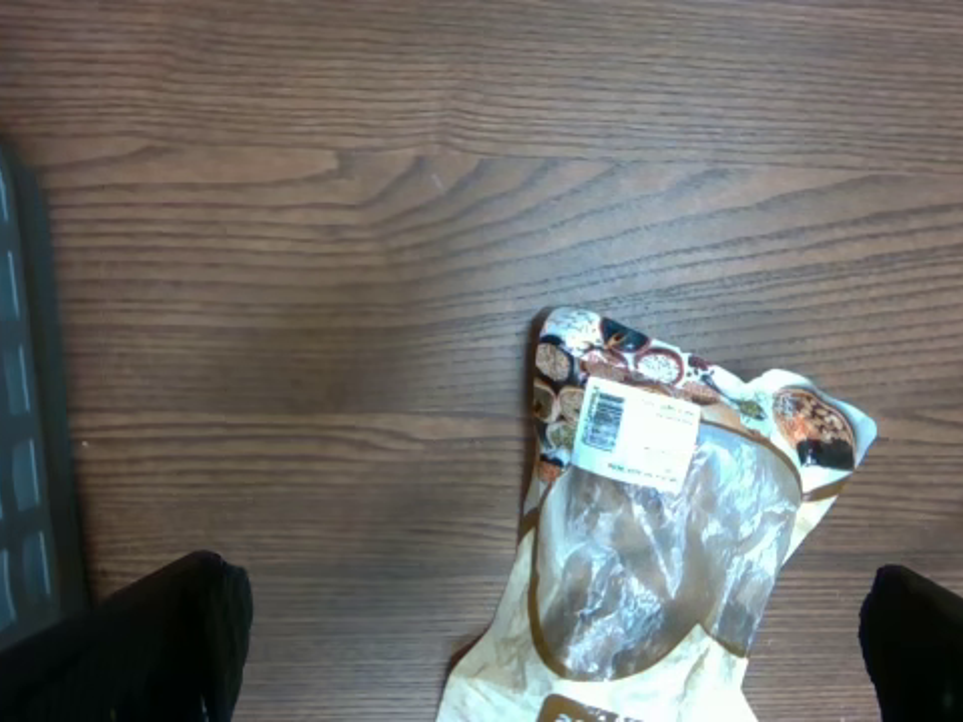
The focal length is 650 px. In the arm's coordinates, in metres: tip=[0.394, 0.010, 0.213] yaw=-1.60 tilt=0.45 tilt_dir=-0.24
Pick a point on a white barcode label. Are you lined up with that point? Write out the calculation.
White barcode label: pixel (638, 424)
Where the gripper would land: (503, 427)
Offset right in the image ≈ 0.055 m
Offset up in the image ≈ 0.007 m
Image right, in the arm's axes = (cos(yaw), sin(yaw)) = (cos(-1.60), sin(-1.60)) = (-0.029, -1.000)
Image up, in the arm's axes = (-sin(yaw), cos(yaw)) = (1.000, -0.029)
Move = offset right × image right + offset up × image up = 0.055 × (-0.029, -1.000) + 0.007 × (1.000, -0.029) = (0.005, -0.055) m
Target = tip + move = (0.394, 0.010) + (0.005, -0.055) = (0.399, -0.045) m
Distance to move = √(0.005² + (-0.055)²) = 0.055 m
Lined up (within 0.02 m)? 0.055 ≥ 0.02, so no
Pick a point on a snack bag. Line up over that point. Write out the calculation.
Snack bag: pixel (697, 462)
Where the gripper would land: (503, 427)
Offset right in the image ≈ 0.079 m
Offset up in the image ≈ -0.009 m
Image right, in the arm's axes = (cos(yaw), sin(yaw)) = (cos(-1.60), sin(-1.60)) = (-0.029, -1.000)
Image up, in the arm's axes = (-sin(yaw), cos(yaw)) = (1.000, -0.029)
Move = offset right × image right + offset up × image up = 0.079 × (-0.029, -1.000) + (-0.009) × (1.000, -0.029) = (-0.011, -0.079) m
Target = tip + move = (0.394, 0.010) + (-0.011, -0.079) = (0.383, -0.069) m
Distance to move = √((-0.011)² + (-0.079)²) = 0.080 m
Lined up before the move (within 0.02 m)? 0.080 ≥ 0.02, so no
